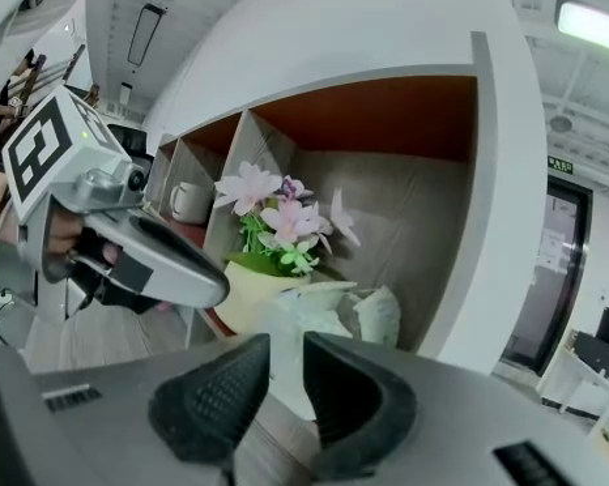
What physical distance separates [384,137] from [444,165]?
0.08m

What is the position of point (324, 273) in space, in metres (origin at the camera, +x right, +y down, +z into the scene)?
(0.029, 0.043, 0.277)

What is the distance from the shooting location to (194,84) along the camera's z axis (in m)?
0.93

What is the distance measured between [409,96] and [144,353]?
2.106 feet

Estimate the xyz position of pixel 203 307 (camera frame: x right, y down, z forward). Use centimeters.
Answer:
(-7.1, 4.7, 12.6)

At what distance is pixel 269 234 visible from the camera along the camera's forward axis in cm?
22.7

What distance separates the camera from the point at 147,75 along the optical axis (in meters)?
2.10

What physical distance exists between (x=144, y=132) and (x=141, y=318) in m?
1.22

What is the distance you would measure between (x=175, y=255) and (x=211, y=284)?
31 mm

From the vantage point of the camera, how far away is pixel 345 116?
0.614 feet

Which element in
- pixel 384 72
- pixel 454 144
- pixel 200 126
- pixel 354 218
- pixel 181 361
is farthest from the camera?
pixel 200 126

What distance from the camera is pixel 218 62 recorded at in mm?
715

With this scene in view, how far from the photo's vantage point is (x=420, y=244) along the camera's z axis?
0.21m

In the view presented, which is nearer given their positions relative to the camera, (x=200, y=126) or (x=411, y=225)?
(x=411, y=225)

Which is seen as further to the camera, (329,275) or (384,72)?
(329,275)

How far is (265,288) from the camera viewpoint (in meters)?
0.20

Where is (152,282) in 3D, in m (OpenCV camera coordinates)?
(-0.093, 0.026, 0.100)

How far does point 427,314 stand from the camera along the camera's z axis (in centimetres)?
19.8

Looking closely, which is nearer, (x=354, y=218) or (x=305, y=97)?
(x=305, y=97)

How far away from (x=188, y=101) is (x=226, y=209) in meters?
1.20

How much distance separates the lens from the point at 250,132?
229mm

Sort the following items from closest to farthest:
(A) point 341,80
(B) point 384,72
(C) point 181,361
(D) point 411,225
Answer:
1. (C) point 181,361
2. (B) point 384,72
3. (A) point 341,80
4. (D) point 411,225

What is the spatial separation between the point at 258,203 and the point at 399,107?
0.542 ft
